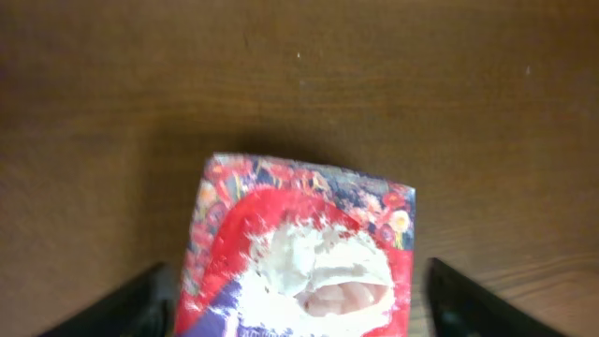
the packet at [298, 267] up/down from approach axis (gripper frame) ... 3.8 centimetres down
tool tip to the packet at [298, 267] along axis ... 4.3 centimetres
